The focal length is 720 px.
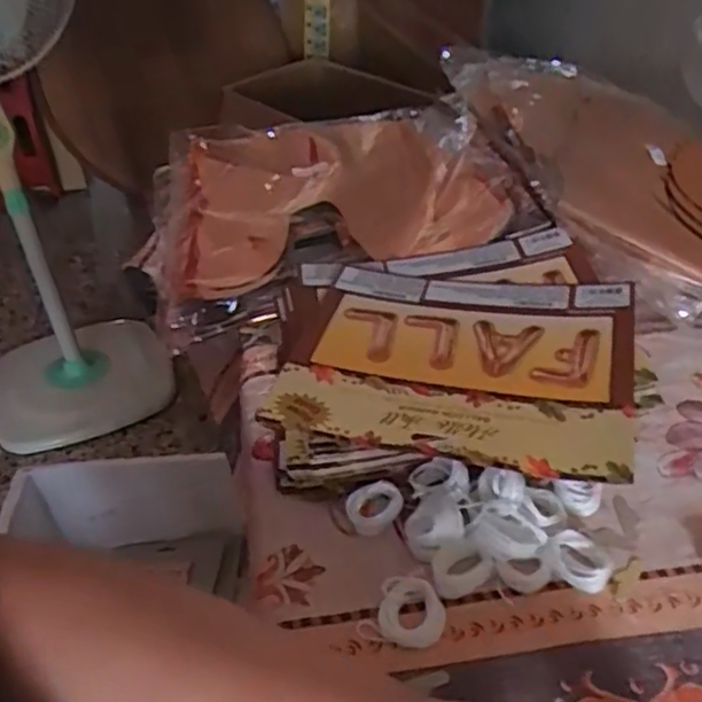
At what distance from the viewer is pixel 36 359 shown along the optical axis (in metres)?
1.515

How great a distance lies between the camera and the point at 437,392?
400 millimetres

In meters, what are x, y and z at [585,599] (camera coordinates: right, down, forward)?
(0.114, 0.121, 0.340)

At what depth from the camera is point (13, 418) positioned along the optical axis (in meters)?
1.413

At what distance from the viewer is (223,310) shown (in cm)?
52.3

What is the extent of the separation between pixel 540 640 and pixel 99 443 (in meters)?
1.191

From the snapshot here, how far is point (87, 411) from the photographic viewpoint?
1.430 metres

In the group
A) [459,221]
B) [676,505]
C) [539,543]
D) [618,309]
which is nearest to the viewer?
[539,543]

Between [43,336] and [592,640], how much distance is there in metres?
1.480

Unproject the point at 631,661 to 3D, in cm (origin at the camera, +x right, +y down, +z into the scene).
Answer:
(12.7, 14.1, 31.6)

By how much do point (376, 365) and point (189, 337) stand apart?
176 millimetres

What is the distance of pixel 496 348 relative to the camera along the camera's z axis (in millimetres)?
425

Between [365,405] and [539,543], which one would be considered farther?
[365,405]

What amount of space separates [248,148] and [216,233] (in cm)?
10.4

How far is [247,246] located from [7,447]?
3.408ft

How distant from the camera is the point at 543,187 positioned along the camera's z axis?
51.4 centimetres

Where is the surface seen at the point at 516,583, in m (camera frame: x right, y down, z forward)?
(0.081, 0.113, 0.342)

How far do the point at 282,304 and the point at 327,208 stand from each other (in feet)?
0.383

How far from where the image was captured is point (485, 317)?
45.0 cm

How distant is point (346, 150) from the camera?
65.3 centimetres

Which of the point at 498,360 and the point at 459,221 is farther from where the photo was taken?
the point at 459,221

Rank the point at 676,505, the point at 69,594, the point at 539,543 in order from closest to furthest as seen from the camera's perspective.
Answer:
the point at 69,594 → the point at 539,543 → the point at 676,505

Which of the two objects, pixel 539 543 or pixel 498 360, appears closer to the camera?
pixel 539 543
